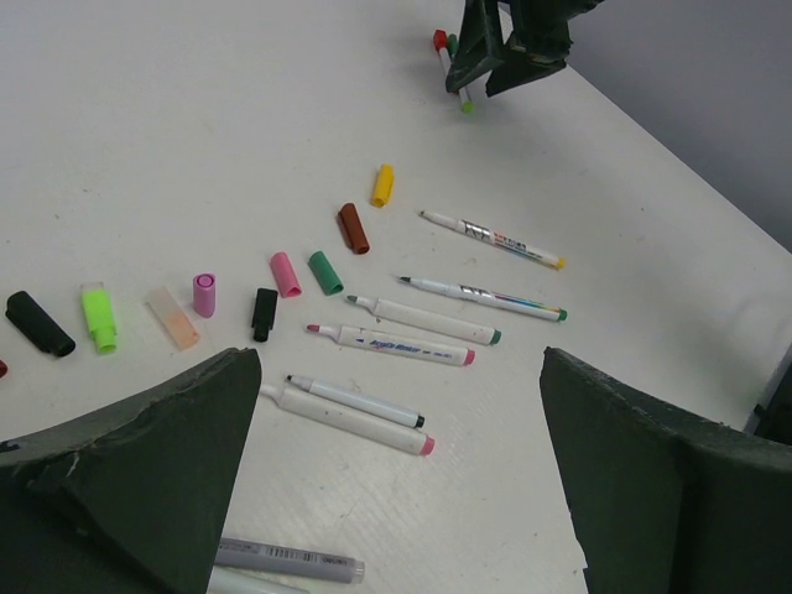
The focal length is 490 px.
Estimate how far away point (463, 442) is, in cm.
29.8
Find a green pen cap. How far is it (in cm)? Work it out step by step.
Pixel: (319, 266)
Edge pixels: (314, 254), (336, 293)
Size in the image = √((336 - 314)² + (293 - 254)²) = 45 px
True size ≈ 3.1 cm
Distance = focal length · true size / size in the image = 490 · 3.1 / 45 = 33.8 cm
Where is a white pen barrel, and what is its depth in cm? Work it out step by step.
Pixel: (342, 417)
Edge pixels: (281, 396), (426, 446)
Size in the image = √((426 - 281)² + (446 - 396)²) = 153 px
True size ≈ 8.8 cm
Distance = focal length · true size / size in the image = 490 · 8.8 / 153 = 28.2 cm
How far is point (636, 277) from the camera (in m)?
0.444
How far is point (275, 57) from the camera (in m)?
0.458
